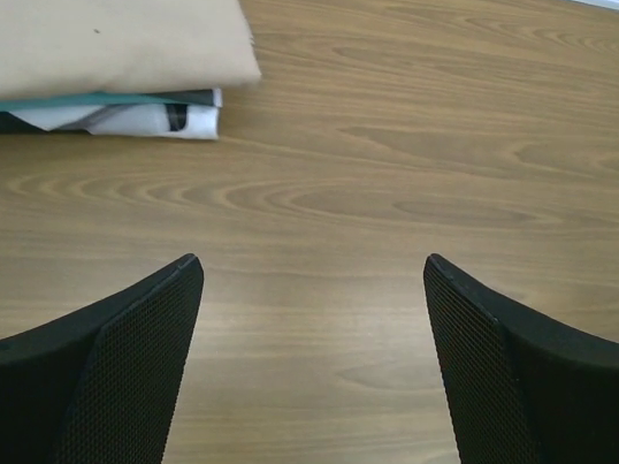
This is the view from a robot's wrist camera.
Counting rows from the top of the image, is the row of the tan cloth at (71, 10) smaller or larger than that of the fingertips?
smaller
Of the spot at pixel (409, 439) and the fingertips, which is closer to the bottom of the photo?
the spot at pixel (409, 439)
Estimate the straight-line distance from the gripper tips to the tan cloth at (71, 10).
10.8 inches
